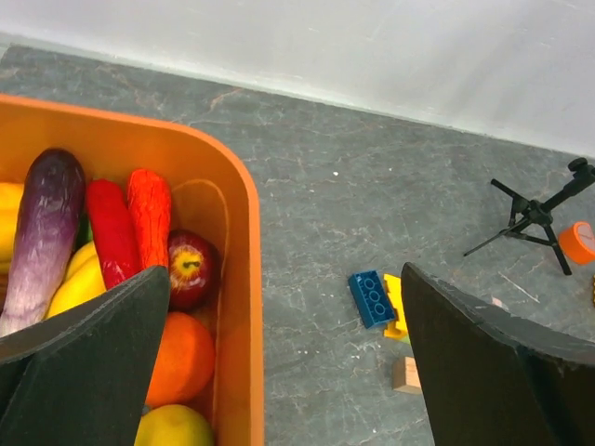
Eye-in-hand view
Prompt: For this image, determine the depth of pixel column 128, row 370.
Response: 10.9 cm.

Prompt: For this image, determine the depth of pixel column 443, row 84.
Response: 68.9 cm.

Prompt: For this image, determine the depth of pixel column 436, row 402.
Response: 11.5 cm.

